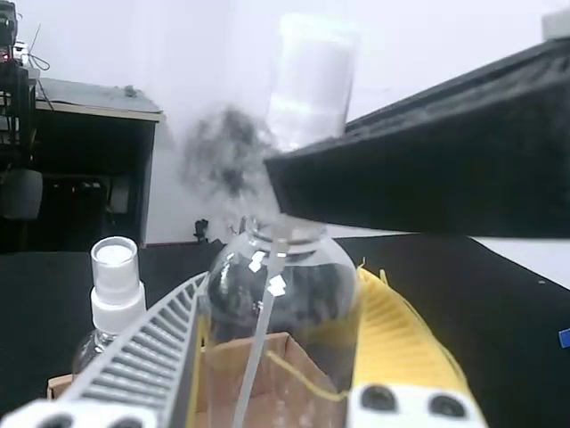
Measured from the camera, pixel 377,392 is 8 centimetres away.
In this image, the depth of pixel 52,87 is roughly 143 centimetres.
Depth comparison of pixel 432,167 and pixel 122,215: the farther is pixel 122,215.
